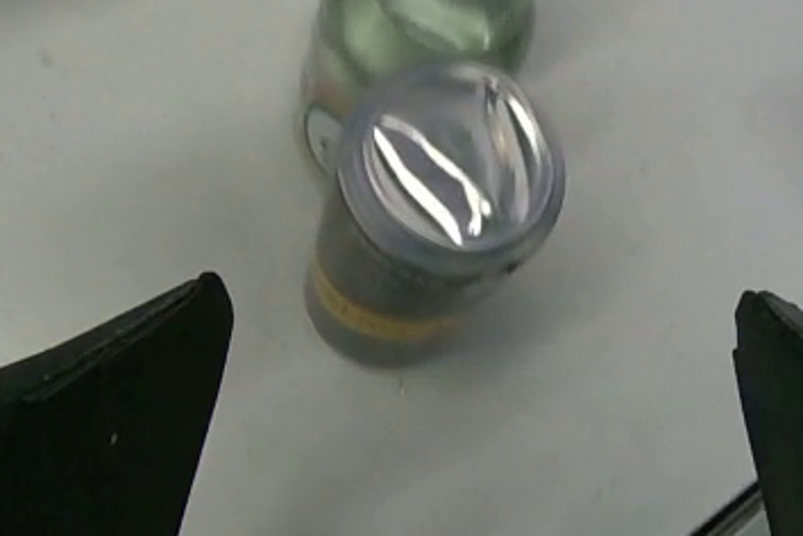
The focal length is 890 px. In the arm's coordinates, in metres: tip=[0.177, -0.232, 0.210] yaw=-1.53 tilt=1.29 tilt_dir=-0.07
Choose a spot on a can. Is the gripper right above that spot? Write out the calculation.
Can: pixel (443, 201)
Spot straight below the gripper: (307, 444)
Gap right in the picture ≈ 0.007 m
Gap up in the picture ≈ 0.039 m
Picture right, in the arm's axes = (cos(yaw), sin(yaw)) = (cos(-1.53), sin(-1.53)) = (0.041, -0.999)
Picture up, in the arm's axes = (-sin(yaw), cos(yaw)) = (0.999, 0.041)
Move = gap right · picture right + gap up · picture up = 0.007 · (0.041, -0.999) + 0.039 · (0.999, 0.041) = (0.039, -0.005) m
New position = tip + move = (0.177, -0.232) + (0.039, -0.005) = (0.216, -0.237) m
Distance to move = √(0.039² + (-0.005)²) = 0.039 m
Lined up (within 0.02 m)? 0.039 ≥ 0.02, so no
